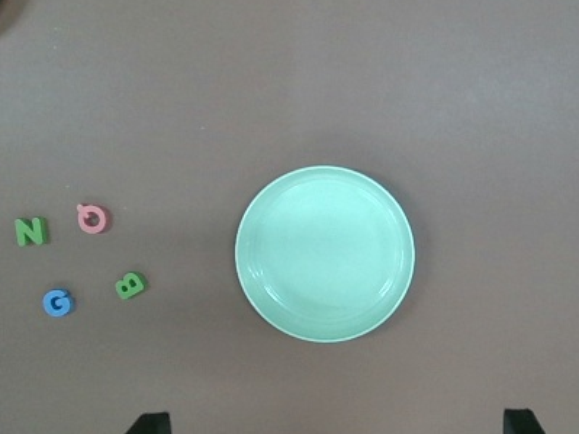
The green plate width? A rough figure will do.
around 20 cm
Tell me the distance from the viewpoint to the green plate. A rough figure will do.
around 64 cm
